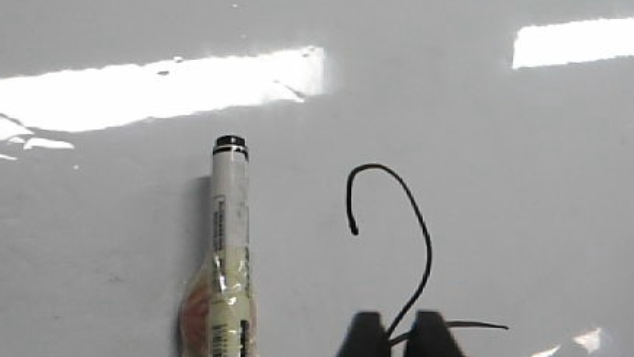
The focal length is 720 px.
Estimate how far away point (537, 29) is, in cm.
47.5
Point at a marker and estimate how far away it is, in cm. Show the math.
Location: (229, 305)
Edge pixels: (209, 314), (252, 314)
Apparent span = 252 - 209 = 43 px
True span ≈ 1.6 cm
Distance from the camera = focal length × true span / apparent span = 720 × 1.6 / 43 = 26.8 cm
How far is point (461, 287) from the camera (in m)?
0.363
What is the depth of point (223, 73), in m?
0.345
